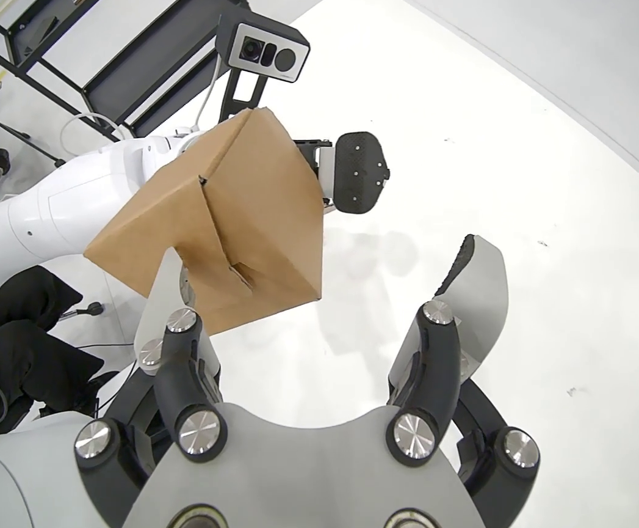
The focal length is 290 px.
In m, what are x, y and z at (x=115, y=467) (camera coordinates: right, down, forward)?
(-0.046, 0.046, 0.067)

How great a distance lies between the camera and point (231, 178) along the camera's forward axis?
12.6 cm

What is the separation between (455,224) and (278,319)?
0.261m

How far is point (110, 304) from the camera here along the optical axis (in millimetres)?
1227

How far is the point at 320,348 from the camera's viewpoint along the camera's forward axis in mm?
378

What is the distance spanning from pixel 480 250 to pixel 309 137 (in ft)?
1.306

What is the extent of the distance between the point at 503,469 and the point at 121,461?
88 millimetres

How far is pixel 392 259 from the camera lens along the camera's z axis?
0.372 m

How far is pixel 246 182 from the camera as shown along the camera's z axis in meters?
0.135

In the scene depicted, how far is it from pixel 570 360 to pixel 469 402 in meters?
0.316

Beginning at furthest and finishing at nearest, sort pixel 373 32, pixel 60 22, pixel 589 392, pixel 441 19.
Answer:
pixel 441 19
pixel 60 22
pixel 373 32
pixel 589 392

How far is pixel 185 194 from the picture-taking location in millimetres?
117

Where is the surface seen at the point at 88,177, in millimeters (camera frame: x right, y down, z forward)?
(-224, -82, 267)

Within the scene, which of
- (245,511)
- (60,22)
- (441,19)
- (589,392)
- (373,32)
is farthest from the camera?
(441,19)

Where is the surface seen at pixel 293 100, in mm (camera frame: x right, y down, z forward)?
(-47, -274, 458)

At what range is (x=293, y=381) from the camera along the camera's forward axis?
0.380 m

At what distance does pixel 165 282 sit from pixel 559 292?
385 millimetres

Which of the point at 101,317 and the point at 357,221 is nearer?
the point at 357,221

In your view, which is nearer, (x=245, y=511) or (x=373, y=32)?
(x=245, y=511)

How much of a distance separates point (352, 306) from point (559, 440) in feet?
0.845

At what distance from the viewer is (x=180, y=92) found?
4.153ft

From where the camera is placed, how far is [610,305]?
295 millimetres

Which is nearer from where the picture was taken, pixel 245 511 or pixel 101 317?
pixel 245 511
